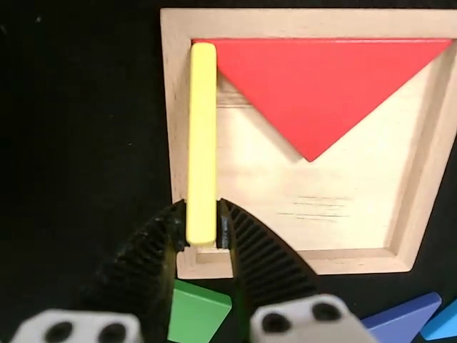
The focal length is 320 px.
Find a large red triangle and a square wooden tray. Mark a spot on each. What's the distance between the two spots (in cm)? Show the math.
Large red triangle: pixel (321, 86), depth: about 12.8 cm
Square wooden tray: pixel (285, 21), depth: about 11.9 cm
Gap across the image: about 2.6 cm
Depth gap = 12.8 - 11.9 = 0.9 cm
Distance = sqrt(gap across the image^2 + depth gap^2) = sqrt(2.6^2 + 0.9^2) = 2.8 cm
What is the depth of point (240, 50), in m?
0.121
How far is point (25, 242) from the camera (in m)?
0.153
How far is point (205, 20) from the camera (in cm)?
11.7
